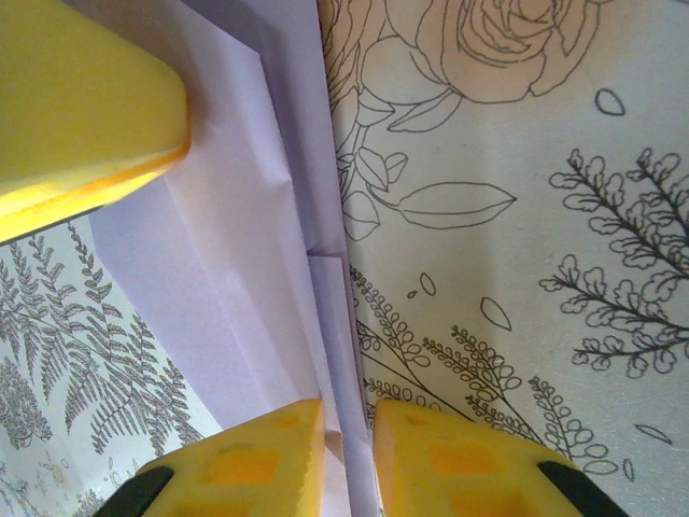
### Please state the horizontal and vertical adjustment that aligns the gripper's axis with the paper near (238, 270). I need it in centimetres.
Move the gripper 2.7 centimetres left and 2.6 centimetres up.

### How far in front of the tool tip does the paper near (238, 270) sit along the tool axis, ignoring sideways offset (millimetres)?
21 millimetres or so.

